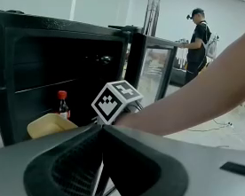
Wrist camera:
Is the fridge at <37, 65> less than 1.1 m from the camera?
Yes
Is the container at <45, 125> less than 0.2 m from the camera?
No
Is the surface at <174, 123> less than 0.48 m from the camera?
Yes
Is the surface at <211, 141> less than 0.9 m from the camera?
No
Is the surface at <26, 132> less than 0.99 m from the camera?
Yes
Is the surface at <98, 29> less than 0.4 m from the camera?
Yes
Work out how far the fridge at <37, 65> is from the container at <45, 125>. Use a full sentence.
The actual distance between the fridge at <37, 65> and the container at <45, 125> is close to 0.251 m.
